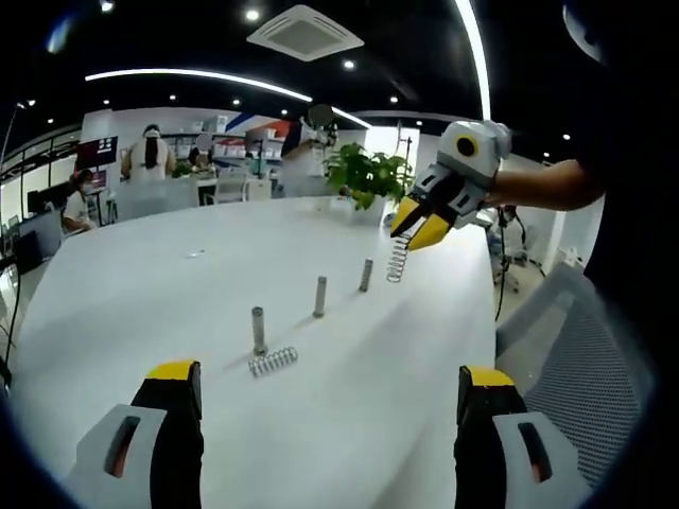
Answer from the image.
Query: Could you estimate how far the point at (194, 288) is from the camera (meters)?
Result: That's 0.315 m.
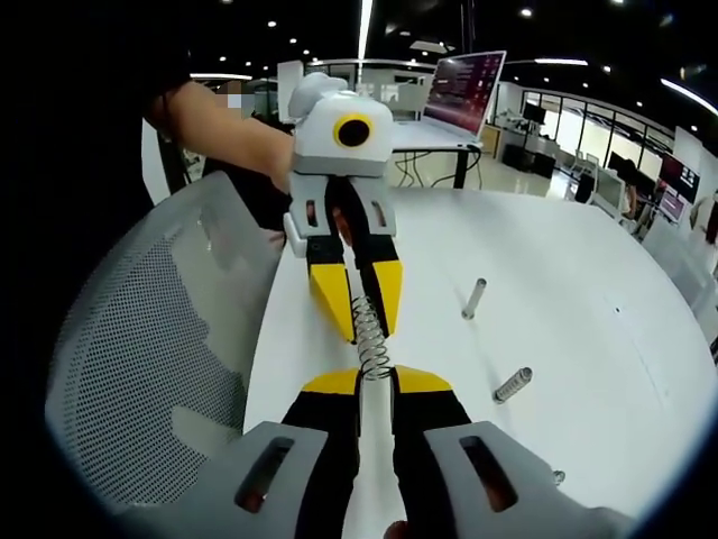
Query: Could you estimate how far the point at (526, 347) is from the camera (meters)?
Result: That's 0.231 m.
